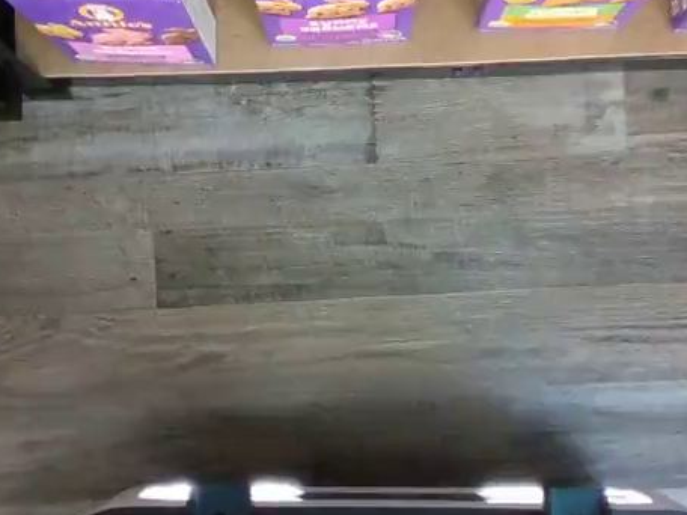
Operator: Distance of the point at (543, 393) from the lens, in cm? Tell me briefly.
Robot: 93.8 centimetres, roughly.
Operator: does the point at (311, 405) exceed 200 centimetres in distance from the camera
Return a boolean.
Robot: False
Operator: how far is the point at (418, 310) from the point at (678, 160) in real life
[cm] Tell me briefly.
Robot: About 31.4 centimetres apart.
Operator: Camera-to-point at (553, 463) range, in cm? Tell me briefly.
Robot: About 93.0 centimetres.
Operator: Estimate how far from the lens the point at (418, 310) is. [cm] Tell me briefly.
Robot: Estimated at 94.9 centimetres.
